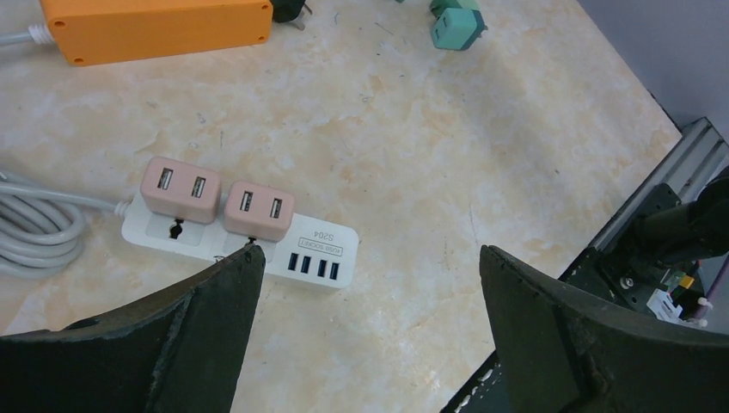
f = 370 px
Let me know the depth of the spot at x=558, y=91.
49.2 cm
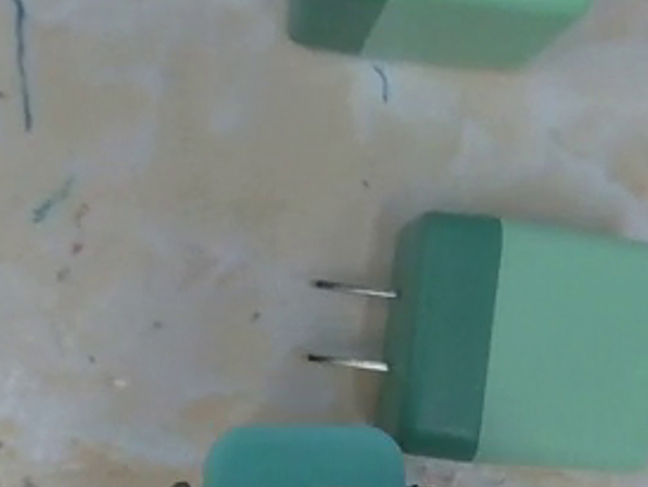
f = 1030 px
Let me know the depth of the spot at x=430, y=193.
19.7 cm
